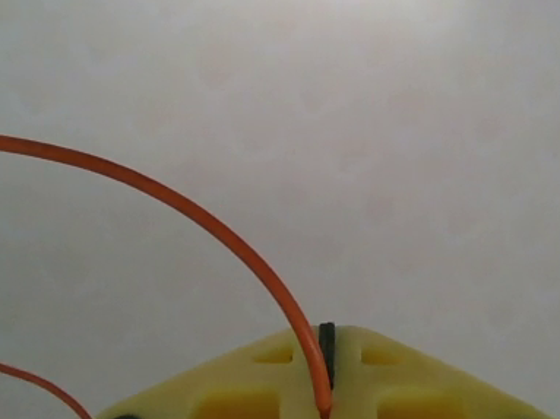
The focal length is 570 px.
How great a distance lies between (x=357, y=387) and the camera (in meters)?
0.073

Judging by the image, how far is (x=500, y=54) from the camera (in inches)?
14.54

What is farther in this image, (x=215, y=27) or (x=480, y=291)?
(x=480, y=291)

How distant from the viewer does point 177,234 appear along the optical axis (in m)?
0.365

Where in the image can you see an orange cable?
(149, 184)

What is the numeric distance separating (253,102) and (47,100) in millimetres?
116

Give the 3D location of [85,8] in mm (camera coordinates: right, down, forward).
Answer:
(-106, -110, 313)

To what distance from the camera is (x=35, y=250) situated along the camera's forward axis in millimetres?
354

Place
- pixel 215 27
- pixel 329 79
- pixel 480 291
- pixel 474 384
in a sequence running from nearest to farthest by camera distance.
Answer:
pixel 474 384 < pixel 215 27 < pixel 329 79 < pixel 480 291

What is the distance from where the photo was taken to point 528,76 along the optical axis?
37.8 centimetres

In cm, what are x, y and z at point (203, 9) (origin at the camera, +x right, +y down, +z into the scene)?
(-4.3, -11.4, 32.4)

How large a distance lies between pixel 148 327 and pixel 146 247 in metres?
0.056

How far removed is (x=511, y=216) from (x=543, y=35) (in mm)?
130

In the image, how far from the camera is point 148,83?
1.088ft

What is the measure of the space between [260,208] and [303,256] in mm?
46

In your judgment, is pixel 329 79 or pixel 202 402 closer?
pixel 202 402

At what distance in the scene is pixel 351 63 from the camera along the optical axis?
0.350m

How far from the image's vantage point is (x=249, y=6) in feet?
1.077
